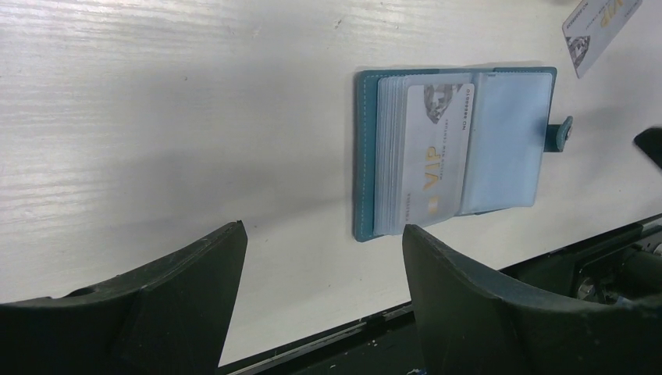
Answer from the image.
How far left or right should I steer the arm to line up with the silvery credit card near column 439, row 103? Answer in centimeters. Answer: 6 cm to the right
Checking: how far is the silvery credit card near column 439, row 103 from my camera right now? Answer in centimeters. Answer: ~20 cm
